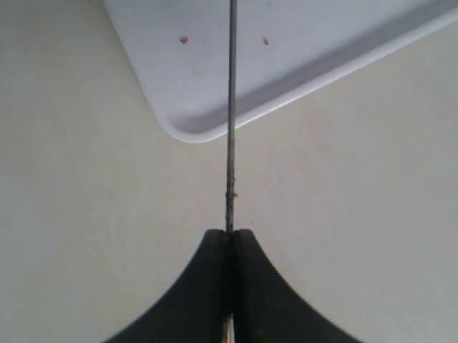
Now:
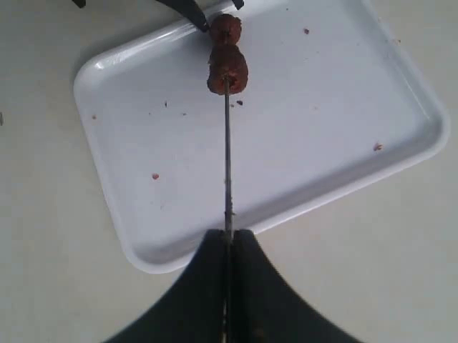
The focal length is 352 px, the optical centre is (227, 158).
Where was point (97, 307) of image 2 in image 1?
[140, 177]
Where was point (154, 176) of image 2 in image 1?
[182, 40]
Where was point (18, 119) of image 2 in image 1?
out of view
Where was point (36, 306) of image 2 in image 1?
[82, 179]
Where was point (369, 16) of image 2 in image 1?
out of view
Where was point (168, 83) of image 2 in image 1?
out of view
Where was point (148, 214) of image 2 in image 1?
[180, 84]
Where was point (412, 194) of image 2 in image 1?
out of view
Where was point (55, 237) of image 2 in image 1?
[89, 113]
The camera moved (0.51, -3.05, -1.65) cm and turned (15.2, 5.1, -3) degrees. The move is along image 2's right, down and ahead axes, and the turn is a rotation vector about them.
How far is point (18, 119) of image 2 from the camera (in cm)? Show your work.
In image 1: out of view, so can't triangulate
Depth by eye ≈ 30.8 cm
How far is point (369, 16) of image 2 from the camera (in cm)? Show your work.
In image 1: out of view, so can't triangulate
Depth by eye ≈ 29.8 cm
